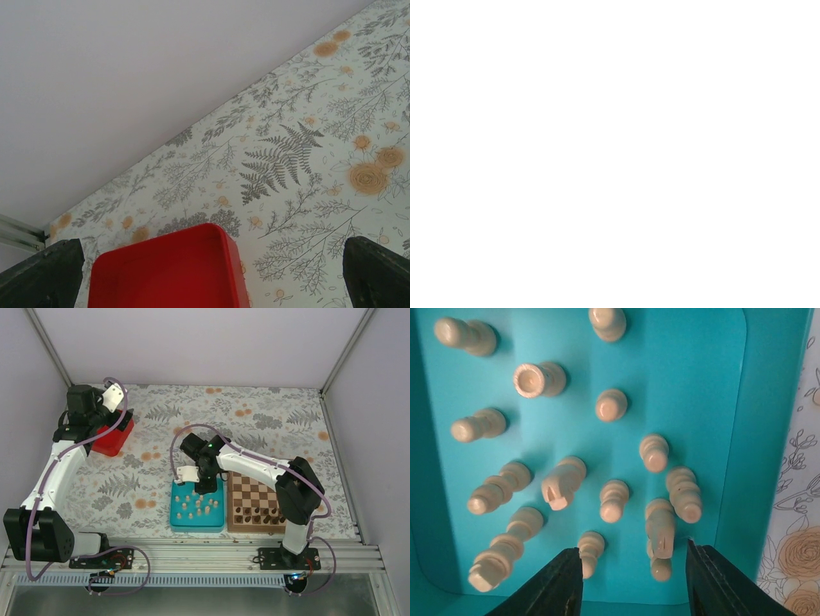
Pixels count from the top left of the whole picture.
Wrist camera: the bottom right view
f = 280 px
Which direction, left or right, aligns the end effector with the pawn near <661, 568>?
Right.

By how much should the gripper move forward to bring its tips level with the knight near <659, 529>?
3.5cm.

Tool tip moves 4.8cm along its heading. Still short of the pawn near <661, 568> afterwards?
No.

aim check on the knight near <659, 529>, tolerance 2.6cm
Yes.

